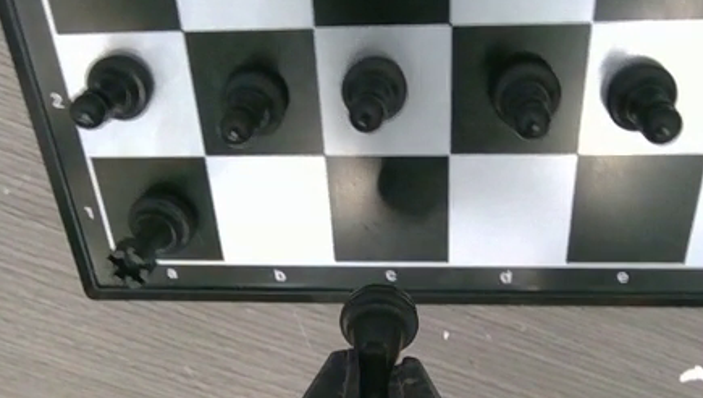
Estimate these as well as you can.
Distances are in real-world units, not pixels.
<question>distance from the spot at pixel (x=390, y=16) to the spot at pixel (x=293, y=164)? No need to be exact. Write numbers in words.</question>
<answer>Four centimetres</answer>
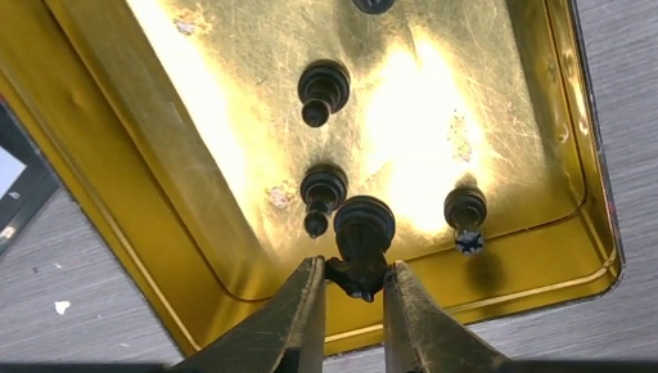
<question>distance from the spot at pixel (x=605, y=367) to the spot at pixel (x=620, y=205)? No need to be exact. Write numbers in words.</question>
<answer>Twenty-two centimetres</answer>
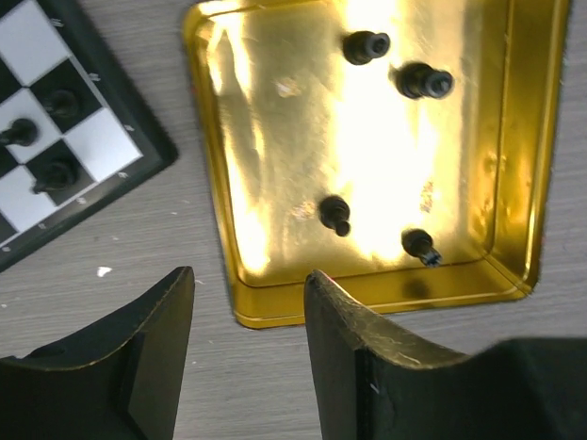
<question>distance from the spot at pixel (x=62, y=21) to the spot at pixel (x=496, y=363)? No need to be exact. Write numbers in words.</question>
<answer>Twenty-four centimetres</answer>
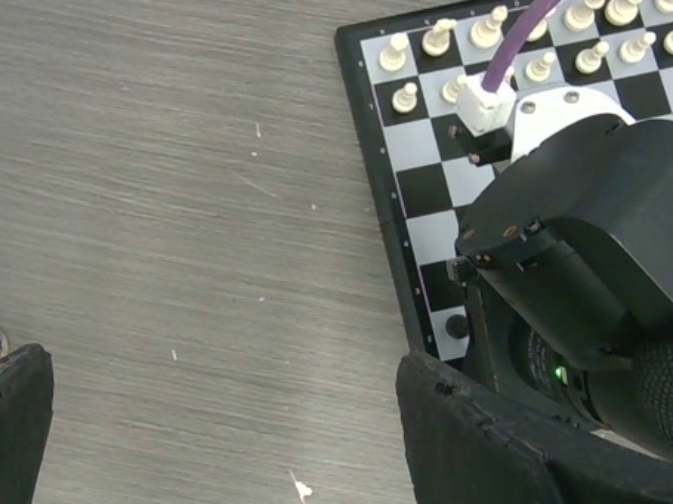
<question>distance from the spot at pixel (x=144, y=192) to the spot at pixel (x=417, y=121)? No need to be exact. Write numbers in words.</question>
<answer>Nineteen centimetres</answer>
